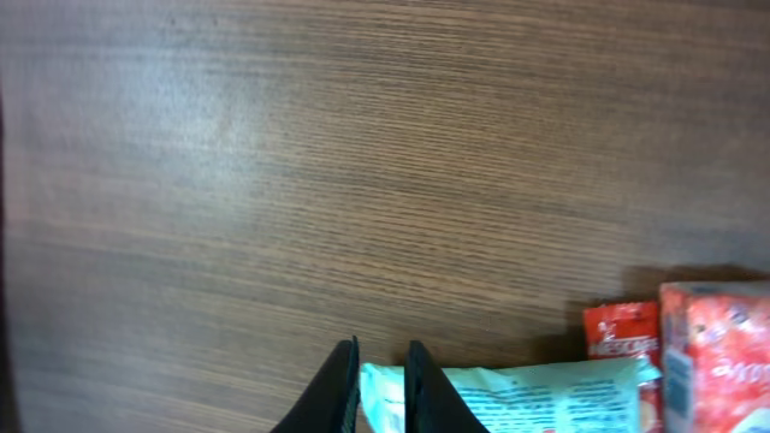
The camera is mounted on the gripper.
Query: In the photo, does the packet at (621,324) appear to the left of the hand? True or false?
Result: False.
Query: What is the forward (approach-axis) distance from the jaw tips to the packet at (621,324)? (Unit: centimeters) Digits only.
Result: 7.0
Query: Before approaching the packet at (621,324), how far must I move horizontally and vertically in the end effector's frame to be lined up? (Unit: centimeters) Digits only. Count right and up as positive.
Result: 11.0, -4.8
